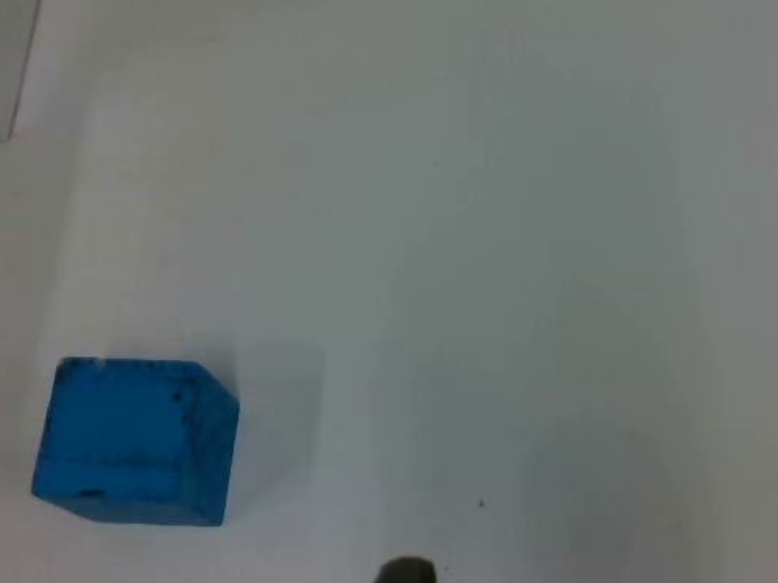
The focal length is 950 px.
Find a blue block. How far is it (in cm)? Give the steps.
Position in the image: (131, 440)
Opposite edges: (42, 430), (234, 451)
Size in the image = sqrt((234 - 42)**2 + (451 - 430)**2) = 193 px
Real size ~ 6.8 cm
Depth = focal length * real size / size in the image = 950 * 6.8 / 193 = 33.5 cm
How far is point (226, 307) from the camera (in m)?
0.396
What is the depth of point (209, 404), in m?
0.345
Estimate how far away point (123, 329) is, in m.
0.393
